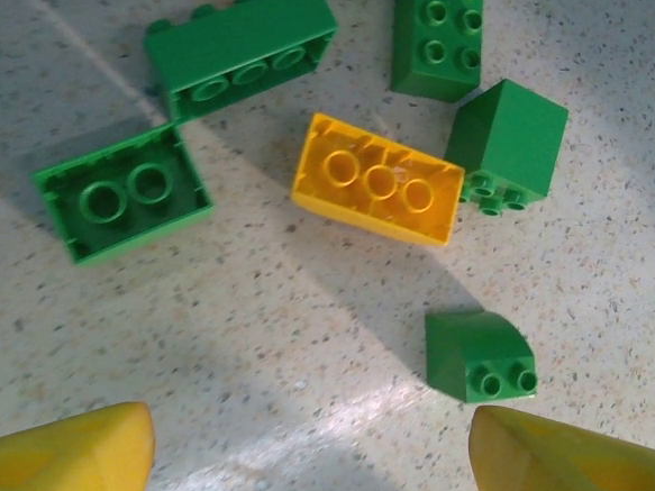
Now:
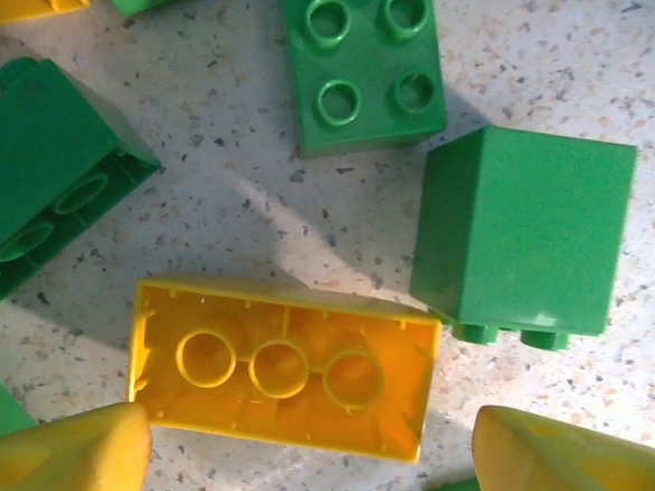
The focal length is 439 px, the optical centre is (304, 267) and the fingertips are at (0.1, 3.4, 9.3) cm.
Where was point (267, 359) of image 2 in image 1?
[371, 175]
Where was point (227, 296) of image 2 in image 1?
[363, 132]
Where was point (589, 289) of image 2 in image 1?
[541, 173]
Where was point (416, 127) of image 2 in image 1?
[466, 78]
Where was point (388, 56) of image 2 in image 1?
[460, 39]
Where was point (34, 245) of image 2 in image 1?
[248, 81]
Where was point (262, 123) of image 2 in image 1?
[374, 65]
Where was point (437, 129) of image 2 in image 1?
[474, 85]
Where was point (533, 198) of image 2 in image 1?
[521, 120]
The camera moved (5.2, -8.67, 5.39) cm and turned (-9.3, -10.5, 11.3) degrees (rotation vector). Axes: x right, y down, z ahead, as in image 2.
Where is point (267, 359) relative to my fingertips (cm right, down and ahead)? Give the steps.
Same point in image 1: (371, 175)
Lens distortion: small
Without the rotation = (371, 175) rotated by (9.3, 10.5, -11.3) degrees = (433, 70)
Disparity in y = 70 − 359 = -289 px
Pixels from centre = 70 − 267 = -197 px
Depth = (focal length × move down − pixels from centre × move ahead) ÷ disparity = (439 × (-8.67) − (-197) × 5.39) ÷ (-289) = (-3806.13 − (-1061.83)) ÷ (-289) = -2744.3 ÷ (-289) = 9.5 cm
Right of the camera = (x − centre x) × depth ÷ focal length = (267 − 304) × 9.5 ÷ 439 = -0.8 cm
Down from the camera = (y − centre y) × depth ÷ focal length = (359 − 267) × 9.5 ÷ 439 = 2.0 cm
From the fingertips = (right, down, depth) − fingertips = (-0.8, 2.0, 9.5) − (0.1, 3.4, 9.3) = (-0.9, -1.4, 0.2) cm
Between the fingers? maybe
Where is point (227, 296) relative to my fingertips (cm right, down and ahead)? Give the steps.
Same point in image 1: (363, 132)
Lens distortion: small
Without the rotation = (363, 132) rotated by (9.3, 10.5, -11.3) degrees = (416, 24)
Disparity in y = 24 − 296 = -272 px
Pixels from centre = 24 − 267 = -243 px
Depth = (focal length × move down − pixels from centre × move ahead) ÷ disparity = (439 × (-8.67) − (-243) × 5.39) ÷ (-272) = (-3806.13 − (-1309.77)) ÷ (-272) = -2496.36 ÷ (-272) = 9.2 cm
Right of the camera = (x − centre x) × depth ÷ focal length = (227 − 304) × 9.2 ÷ 439 = -1.6 cm
Down from the camera = (y − centre y) × depth ÷ focal length = (296 − 267) × 9.2 ÷ 439 = 0.6 cm
From the fingertips = (right, down, depth) − fingertips = (-1.6, 0.6, 9.2) − (0.1, 3.4, 9.3) = (-1.7, -2.8, -0.1) cm
Between the fingers? no
